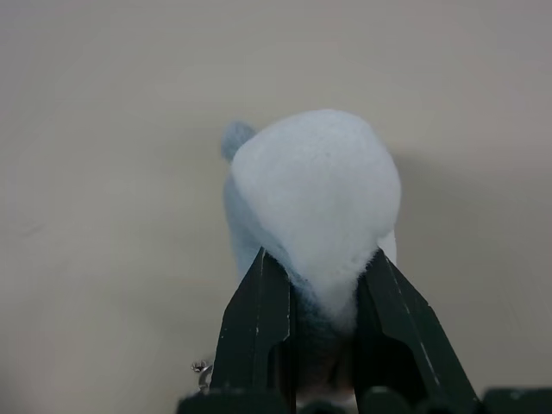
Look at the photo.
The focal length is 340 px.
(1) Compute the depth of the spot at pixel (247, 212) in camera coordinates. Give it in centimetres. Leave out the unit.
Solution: 8
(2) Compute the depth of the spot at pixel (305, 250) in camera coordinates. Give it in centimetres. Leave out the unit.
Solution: 7
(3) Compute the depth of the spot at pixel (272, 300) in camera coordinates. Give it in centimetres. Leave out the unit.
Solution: 6
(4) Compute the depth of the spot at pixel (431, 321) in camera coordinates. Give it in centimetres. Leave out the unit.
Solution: 6
